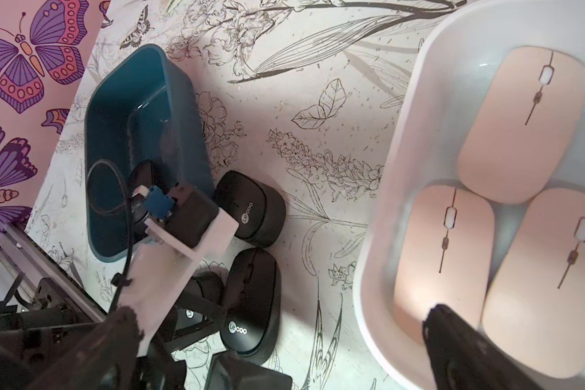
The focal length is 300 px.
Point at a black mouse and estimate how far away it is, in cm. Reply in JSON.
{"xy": [254, 283], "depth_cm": 28.8}
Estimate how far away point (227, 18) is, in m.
0.436
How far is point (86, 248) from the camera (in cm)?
47.1
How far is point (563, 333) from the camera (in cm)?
18.0
